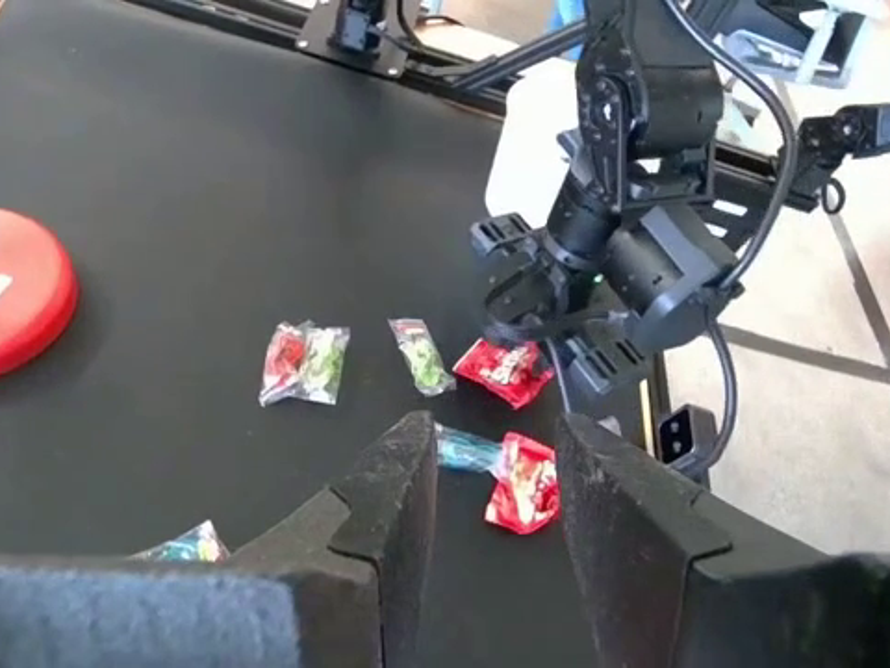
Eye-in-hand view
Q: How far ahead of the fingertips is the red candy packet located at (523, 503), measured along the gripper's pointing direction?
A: 0.29 metres
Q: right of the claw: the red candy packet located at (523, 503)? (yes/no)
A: yes
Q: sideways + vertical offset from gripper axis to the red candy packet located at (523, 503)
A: 0.05 metres right, then 0.22 metres down
